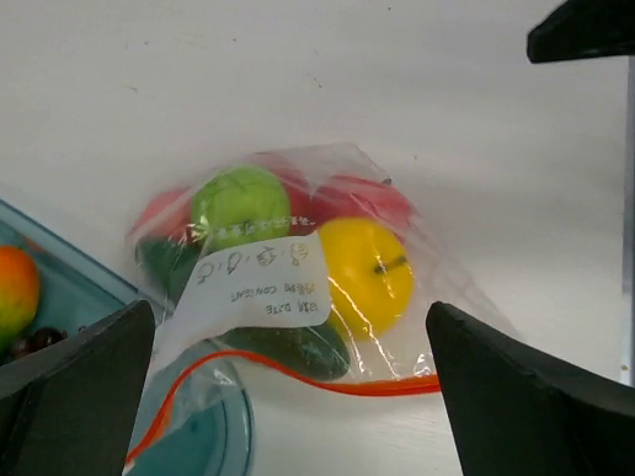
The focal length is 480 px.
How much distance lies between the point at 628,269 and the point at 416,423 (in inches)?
8.83

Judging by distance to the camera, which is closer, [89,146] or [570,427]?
[570,427]

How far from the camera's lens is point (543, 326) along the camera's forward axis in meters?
0.39

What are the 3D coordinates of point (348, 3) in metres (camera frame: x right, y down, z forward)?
(0.034, -0.256, 0.531)

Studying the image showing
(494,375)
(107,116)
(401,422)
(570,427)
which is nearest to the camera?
(570,427)

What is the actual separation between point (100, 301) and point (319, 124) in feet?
0.84

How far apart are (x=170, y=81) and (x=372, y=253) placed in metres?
0.32

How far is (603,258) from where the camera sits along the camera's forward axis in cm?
41.3

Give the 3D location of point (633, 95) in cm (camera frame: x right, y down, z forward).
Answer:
(30.7, -13.9, 47.8)

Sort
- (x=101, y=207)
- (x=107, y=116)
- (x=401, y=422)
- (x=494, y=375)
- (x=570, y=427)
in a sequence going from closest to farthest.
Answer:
(x=570, y=427)
(x=494, y=375)
(x=401, y=422)
(x=101, y=207)
(x=107, y=116)

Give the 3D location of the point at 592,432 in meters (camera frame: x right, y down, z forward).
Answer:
(0.040, 0.028, 0.070)

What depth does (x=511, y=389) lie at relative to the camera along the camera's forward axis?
0.314 feet

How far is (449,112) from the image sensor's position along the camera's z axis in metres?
0.47

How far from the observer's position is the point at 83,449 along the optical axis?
9.7 cm

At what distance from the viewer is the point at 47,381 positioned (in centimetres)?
8.3

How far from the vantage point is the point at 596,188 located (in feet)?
1.44

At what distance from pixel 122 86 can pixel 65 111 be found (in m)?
0.06

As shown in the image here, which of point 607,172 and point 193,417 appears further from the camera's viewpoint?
point 607,172

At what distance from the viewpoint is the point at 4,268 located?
1.188 ft

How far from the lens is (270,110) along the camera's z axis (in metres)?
0.48

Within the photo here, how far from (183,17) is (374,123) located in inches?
9.74

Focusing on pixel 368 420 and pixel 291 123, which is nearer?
pixel 368 420

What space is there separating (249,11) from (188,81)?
4.31 inches
